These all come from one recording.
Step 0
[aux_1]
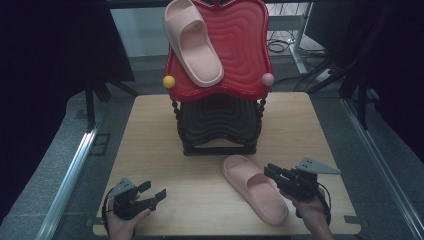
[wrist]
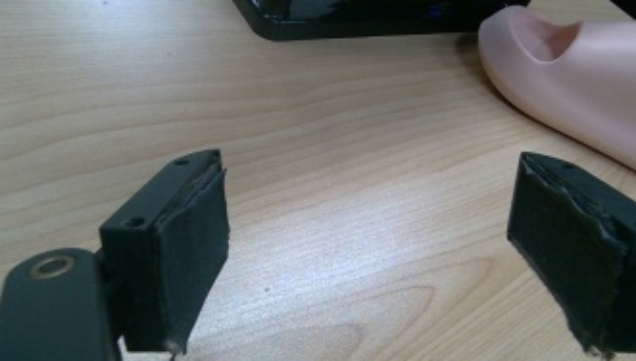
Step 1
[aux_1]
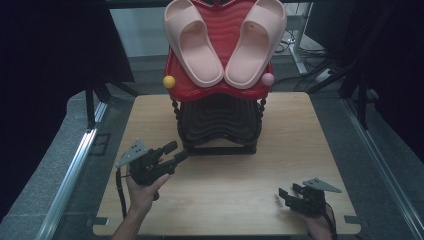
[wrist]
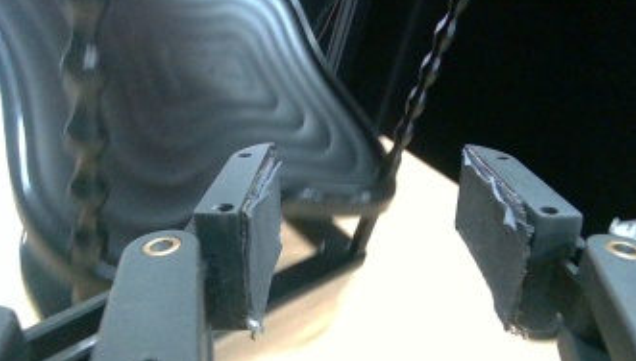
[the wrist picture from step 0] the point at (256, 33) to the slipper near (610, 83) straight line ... 8.8 inches
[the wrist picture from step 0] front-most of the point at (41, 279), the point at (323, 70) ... the point at (41, 279)
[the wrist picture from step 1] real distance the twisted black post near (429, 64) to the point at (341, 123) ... 4.0 inches
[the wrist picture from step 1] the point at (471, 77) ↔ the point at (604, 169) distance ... 18.4 inches
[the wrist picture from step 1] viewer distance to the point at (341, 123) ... 15.4 inches
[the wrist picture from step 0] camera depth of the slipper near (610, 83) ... 10.0 inches
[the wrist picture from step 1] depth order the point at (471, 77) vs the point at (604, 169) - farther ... the point at (471, 77)
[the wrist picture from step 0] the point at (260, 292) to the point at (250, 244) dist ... 0.8 inches
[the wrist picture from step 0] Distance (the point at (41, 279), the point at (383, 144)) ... 6.9 inches
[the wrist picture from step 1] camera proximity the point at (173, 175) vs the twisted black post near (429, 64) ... the point at (173, 175)
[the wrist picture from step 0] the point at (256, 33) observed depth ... 9.9 inches
